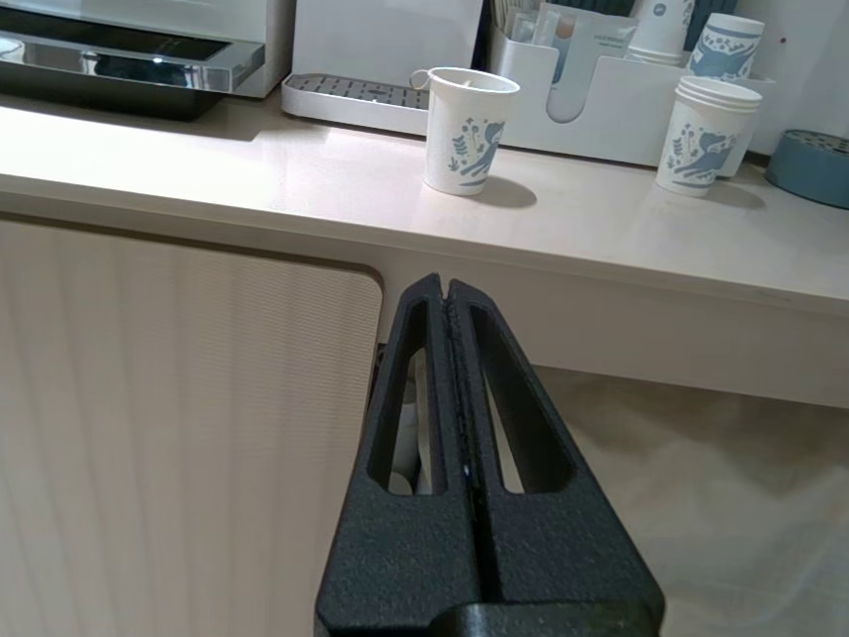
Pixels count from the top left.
In the image, does the white cloth at x=791, y=505 appear up or down from the paper cup? down
Is the paper cup too wide for the fingers, given they open to 4 in? No
With the wrist camera held in place, toward which side should the white cloth at x=791, y=505 be moved to centre it horizontally in the image? left
